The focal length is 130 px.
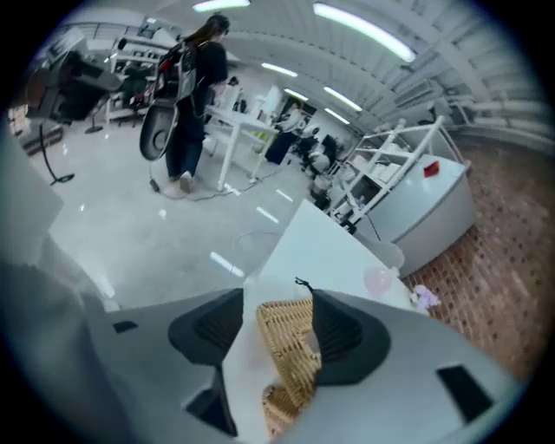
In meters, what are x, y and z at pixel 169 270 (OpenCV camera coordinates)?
(-0.714, 0.301, 0.685)

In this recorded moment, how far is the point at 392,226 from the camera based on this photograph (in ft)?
2.772

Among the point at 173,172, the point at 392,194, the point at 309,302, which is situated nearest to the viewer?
the point at 309,302

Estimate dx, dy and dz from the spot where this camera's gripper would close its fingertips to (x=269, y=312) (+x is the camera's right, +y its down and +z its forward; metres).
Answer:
(-0.005, 0.052, 0.034)

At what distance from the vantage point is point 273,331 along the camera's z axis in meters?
0.117

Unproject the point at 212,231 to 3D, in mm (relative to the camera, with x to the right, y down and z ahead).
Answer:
(-564, 60, 1037)

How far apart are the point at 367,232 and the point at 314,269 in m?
1.123

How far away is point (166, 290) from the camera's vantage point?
1.987 feet

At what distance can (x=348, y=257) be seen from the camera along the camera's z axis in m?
0.371

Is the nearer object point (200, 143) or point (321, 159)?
point (200, 143)

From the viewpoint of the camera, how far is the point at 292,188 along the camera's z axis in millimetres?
2447

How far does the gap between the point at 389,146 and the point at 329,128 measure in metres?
4.454

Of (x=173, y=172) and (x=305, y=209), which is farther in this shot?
(x=173, y=172)

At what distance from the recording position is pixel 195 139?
0.985 m

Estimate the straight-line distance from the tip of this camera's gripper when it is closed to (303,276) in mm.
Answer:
158

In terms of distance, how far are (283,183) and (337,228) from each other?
2.100 meters

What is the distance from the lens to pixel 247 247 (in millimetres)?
1111

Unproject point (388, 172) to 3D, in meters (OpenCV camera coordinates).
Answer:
(1.256, -0.608, 1.194)

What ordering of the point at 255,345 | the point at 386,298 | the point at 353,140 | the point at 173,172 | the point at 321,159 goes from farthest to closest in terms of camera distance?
1. the point at 353,140
2. the point at 321,159
3. the point at 173,172
4. the point at 386,298
5. the point at 255,345

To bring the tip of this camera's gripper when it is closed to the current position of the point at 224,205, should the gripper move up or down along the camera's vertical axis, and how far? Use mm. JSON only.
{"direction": "up", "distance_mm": 261}

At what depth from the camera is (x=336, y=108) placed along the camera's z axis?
3878 mm

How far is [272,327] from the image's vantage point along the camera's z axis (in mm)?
122

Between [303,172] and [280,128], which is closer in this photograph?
[280,128]

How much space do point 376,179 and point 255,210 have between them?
1.539m

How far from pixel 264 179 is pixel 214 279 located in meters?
1.745

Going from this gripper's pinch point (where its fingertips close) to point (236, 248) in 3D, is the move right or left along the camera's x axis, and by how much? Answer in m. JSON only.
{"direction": "left", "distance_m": 0.347}

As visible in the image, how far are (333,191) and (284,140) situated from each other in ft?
5.086
